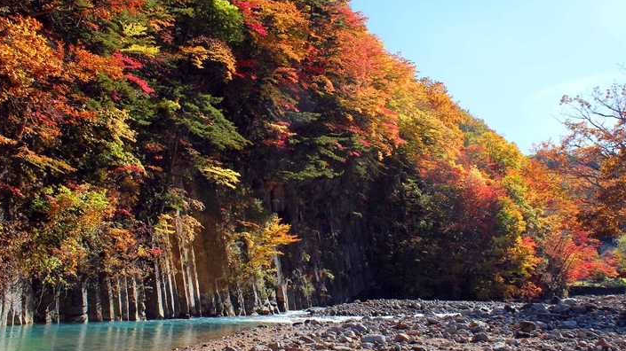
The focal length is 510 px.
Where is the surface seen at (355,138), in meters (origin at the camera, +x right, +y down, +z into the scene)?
(2.04, -1.76, 24.50)

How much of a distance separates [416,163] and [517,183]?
22.0 feet

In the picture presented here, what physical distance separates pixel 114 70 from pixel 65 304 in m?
6.21

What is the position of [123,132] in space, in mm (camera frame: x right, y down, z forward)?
(-5060, -1155, 13974)

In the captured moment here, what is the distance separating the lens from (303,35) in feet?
68.9

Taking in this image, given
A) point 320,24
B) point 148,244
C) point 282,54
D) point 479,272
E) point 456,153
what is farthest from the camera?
point 456,153

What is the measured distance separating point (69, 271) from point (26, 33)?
19.5 feet

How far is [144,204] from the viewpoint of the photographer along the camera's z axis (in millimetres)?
16134

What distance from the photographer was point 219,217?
1912 centimetres

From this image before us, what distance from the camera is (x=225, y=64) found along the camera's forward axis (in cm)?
1865

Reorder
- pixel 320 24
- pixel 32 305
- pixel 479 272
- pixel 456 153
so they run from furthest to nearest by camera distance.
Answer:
pixel 456 153 > pixel 479 272 > pixel 320 24 > pixel 32 305

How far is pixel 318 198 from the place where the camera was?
26722mm

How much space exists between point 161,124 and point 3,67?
7.18 metres

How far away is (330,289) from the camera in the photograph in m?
26.1

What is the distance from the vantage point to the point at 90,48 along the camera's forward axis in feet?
44.8

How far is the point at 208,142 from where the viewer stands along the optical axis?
19.2 m

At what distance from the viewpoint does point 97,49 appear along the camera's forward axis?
1385 centimetres

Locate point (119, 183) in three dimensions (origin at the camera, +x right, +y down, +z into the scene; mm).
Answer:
(-5575, 217, 15044)

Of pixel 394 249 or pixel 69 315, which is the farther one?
pixel 394 249

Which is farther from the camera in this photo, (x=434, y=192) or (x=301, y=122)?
(x=434, y=192)

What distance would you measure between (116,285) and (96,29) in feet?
22.9

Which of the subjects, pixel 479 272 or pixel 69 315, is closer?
pixel 69 315

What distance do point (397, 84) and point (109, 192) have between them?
2042cm
